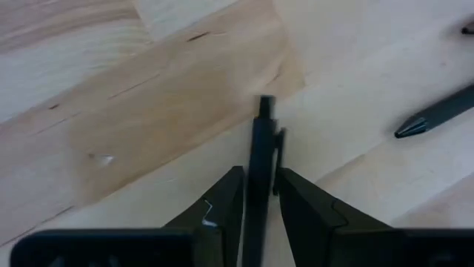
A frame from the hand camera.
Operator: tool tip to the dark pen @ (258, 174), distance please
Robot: About 0.010 m.
